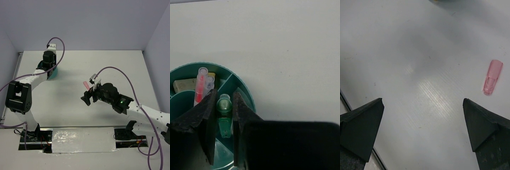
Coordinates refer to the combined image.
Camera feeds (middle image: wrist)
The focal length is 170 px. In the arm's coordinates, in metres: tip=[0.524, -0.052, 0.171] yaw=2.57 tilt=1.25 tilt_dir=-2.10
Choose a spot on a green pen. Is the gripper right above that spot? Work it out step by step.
Green pen: at (223, 118)
Spot straight below the gripper: (239, 116)
Error right in the picture ≈ 0.003 m
Error up in the picture ≈ -0.023 m
Picture right, in the arm's axes = (cos(yaw), sin(yaw)) = (cos(2.57), sin(2.57)) = (-0.841, 0.541)
Picture up, in the arm's axes = (-sin(yaw), cos(yaw)) = (-0.541, -0.841)
Move = error right · picture right + error up · picture up = 0.003 · (-0.841, 0.541) + (-0.023) · (-0.541, -0.841) = (0.010, 0.021) m
Target = tip + move = (0.524, -0.052) + (0.010, 0.021) = (0.534, -0.031) m
Length of the move = √(0.010² + 0.021²) = 0.023 m
Lined up (within 0.02 m)? 0.023 ≥ 0.02, so no
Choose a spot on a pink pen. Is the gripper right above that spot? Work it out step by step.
Pink pen: at (199, 88)
Spot straight below the gripper: (239, 116)
Error right in the picture ≈ -0.025 m
Error up in the picture ≈ 0.007 m
Picture right, in the arm's axes = (cos(yaw), sin(yaw)) = (cos(2.57), sin(2.57)) = (-0.841, 0.541)
Picture up, in the arm's axes = (-sin(yaw), cos(yaw)) = (-0.541, -0.841)
Move = error right · picture right + error up · picture up = -0.025 · (-0.841, 0.541) + 0.007 · (-0.541, -0.841) = (0.017, -0.019) m
Target = tip + move = (0.524, -0.052) + (0.017, -0.019) = (0.541, -0.071) m
Length of the move = √(0.017² + (-0.019)²) = 0.025 m
Lined up (within 0.02 m)? 0.025 ≥ 0.02, so no
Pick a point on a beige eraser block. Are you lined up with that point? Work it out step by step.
Beige eraser block: at (184, 85)
Spot straight below the gripper: (239, 116)
Error right in the picture ≈ -0.076 m
Error up in the picture ≈ 0.038 m
Picture right, in the arm's axes = (cos(yaw), sin(yaw)) = (cos(2.57), sin(2.57)) = (-0.841, 0.541)
Picture up, in the arm's axes = (-sin(yaw), cos(yaw)) = (-0.541, -0.841)
Move = error right · picture right + error up · picture up = -0.076 · (-0.841, 0.541) + 0.038 · (-0.541, -0.841) = (0.043, -0.073) m
Target = tip + move = (0.524, -0.052) + (0.043, -0.073) = (0.567, -0.125) m
Length of the move = √(0.043² + (-0.073)²) = 0.085 m
Lined up (within 0.02 m)? 0.085 ≥ 0.02, so no
